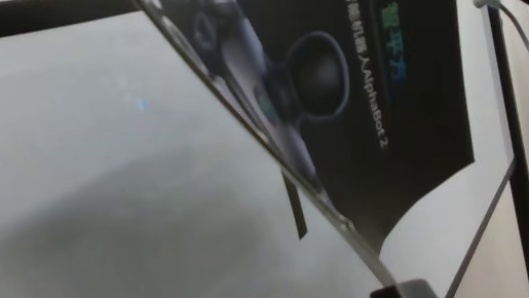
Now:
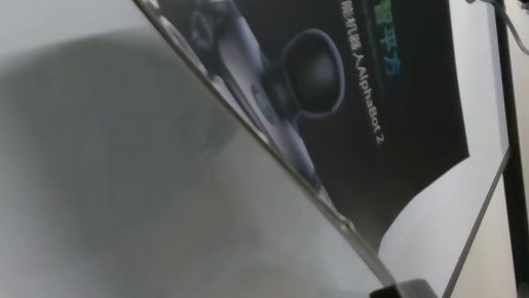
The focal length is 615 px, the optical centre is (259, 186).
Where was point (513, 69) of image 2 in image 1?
[515, 77]
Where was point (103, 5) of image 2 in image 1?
[67, 74]
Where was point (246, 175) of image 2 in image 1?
[216, 211]
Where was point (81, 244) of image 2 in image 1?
[50, 289]
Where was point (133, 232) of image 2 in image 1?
[101, 275]
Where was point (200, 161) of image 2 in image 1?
[168, 204]
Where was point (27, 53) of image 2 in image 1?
out of view
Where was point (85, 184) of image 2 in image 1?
[53, 236]
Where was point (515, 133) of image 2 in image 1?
[519, 140]
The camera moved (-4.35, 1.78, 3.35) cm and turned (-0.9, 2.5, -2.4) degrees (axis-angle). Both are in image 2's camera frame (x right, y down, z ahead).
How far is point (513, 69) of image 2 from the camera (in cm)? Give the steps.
Match in image 1: (515, 77)
Lens distortion: small
Without the rotation = (515, 77) rotated by (0.9, -2.5, 2.4) degrees = (489, 79)
Parallax in x = 489 - 513 = -24 px
Pixels from centre = 489 - 259 = 230 px
Depth = (focal length * move right - pixels from centre * move ahead) / parallax = (615 * (-4.35) - 230 * 3.35) / (-24) = (-2675.25 - 770.5) / (-24) = -3445.75 / (-24) = 143.6 cm
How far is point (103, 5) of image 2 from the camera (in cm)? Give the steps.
Match in image 1: (67, 74)
Lens distortion: small
Without the rotation = (67, 74) rotated by (0.9, -2.5, 2.4) degrees = (42, 54)
Parallax in x = 42 - 103 = -61 px
Pixels from centre = 42 - 259 = -217 px
Depth = (focal length * move right - pixels from centre * move ahead) / parallax = (615 * (-4.35) - (-217) * 3.35) / (-61) = (-2675.25 - (-726.95)) / (-61) = -1948.3 / (-61) = 31.9 cm
